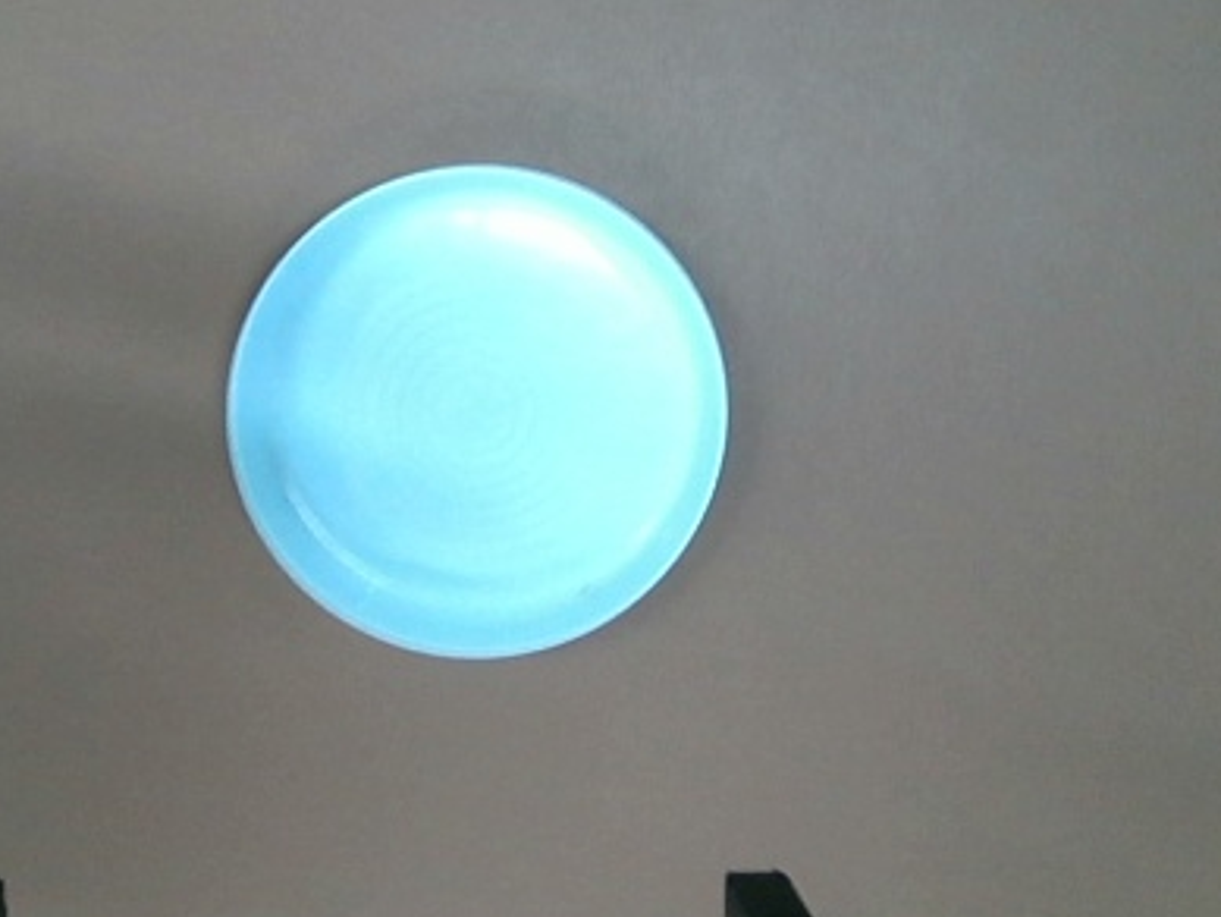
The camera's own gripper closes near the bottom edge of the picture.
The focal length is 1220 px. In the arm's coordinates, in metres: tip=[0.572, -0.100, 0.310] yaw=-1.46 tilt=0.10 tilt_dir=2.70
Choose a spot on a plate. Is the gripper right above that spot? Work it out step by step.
Plate: pixel (478, 403)
Going straight down, the gripper lands at: (452, 448)
Gap right in the picture: about 0.010 m
Gap up in the picture: about 0.018 m
Picture right, in the arm's axes = (cos(yaw), sin(yaw)) = (cos(-1.46), sin(-1.46)) = (0.111, -0.994)
Picture up, in the arm's axes = (-sin(yaw), cos(yaw)) = (0.994, 0.111)
Move = gap right * picture right + gap up * picture up = 0.010 * (0.111, -0.994) + 0.018 * (0.994, 0.111) = (0.019, -0.008) m
Target = tip + move = (0.572, -0.100) + (0.019, -0.008) = (0.591, -0.108) m
Distance to move = sqrt(0.019^2 + (-0.008)^2) = 0.021 m
Lined up (within 0.02 m)? 0.021 >= 0.02, so no
